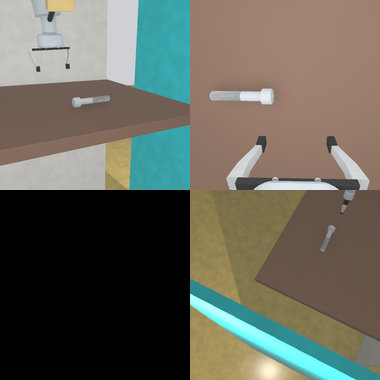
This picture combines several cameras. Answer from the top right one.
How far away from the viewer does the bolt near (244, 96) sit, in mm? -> 257 mm
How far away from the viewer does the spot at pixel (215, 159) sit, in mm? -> 371 mm
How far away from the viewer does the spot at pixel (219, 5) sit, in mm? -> 226 mm
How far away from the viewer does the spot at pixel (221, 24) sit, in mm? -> 237 mm
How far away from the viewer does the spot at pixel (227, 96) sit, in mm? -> 263 mm
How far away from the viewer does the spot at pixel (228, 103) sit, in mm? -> 297 mm
